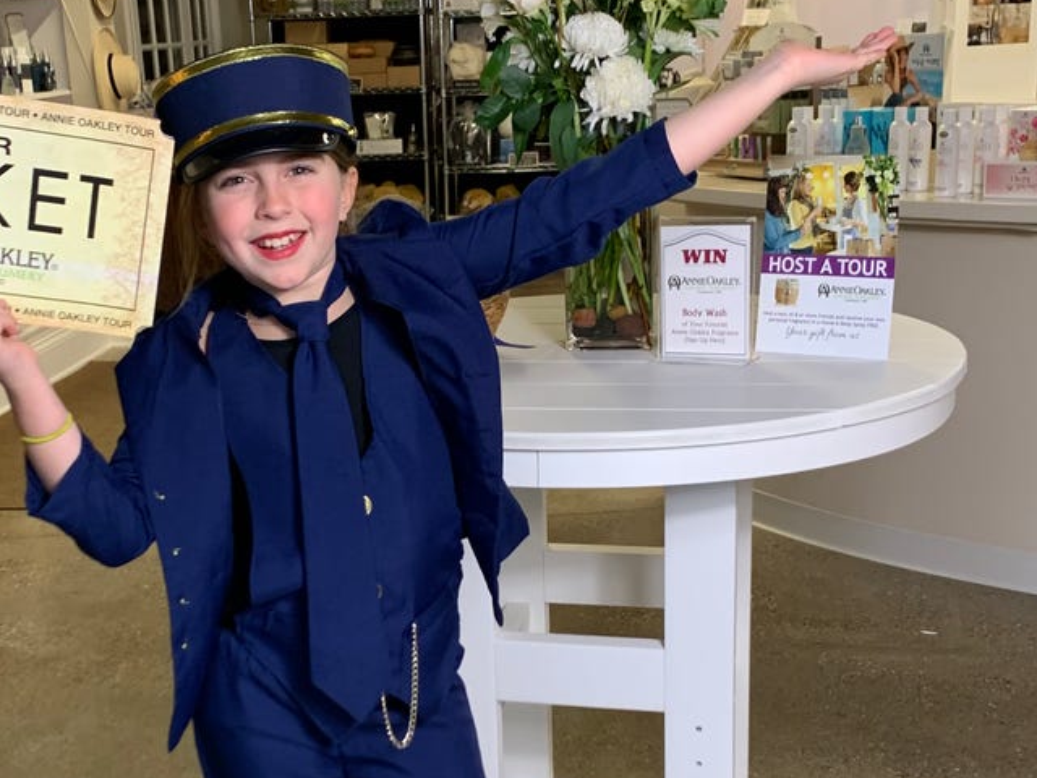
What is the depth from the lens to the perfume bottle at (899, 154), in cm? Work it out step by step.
Edges: (902, 108), (900, 190)
Actual span across the view ≈ 20.5 cm
Span in pixels = √((902 - 900)² + (190 - 108)²) = 82 px
Focal length ≈ 1520 px
Depth = focal length × actual span / span in pixels = 1520 × 20.5 / 82 = 380.0 cm
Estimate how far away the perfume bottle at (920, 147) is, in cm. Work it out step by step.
Edges: (921, 108), (920, 195)
Actual span across the view ≈ 22.3 cm
Span in pixels = √((921 - 920)² + (195 - 108)²) = 87 px
Depth = focal length × actual span / span in pixels = 1520 × 22.3 / 87 = 389.6 cm
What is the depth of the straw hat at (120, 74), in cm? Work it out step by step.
Edges: (111, 32), (122, 110)
Actual span across the view ≈ 36.0 cm
Span in pixels = √((122 - 111)² + (110 - 32)²) = 79 px
Depth = focal length × actual span / span in pixels = 1520 × 36.0 / 79 = 692.7 cm
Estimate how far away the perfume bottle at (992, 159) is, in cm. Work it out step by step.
Edges: (994, 106), (984, 200)
Actual span across the view ≈ 24.1 cm
Span in pixels = √((994 - 984)² + (200 - 106)²) = 95 px
Depth = focal length × actual span / span in pixels = 1520 × 24.1 / 95 = 385.6 cm
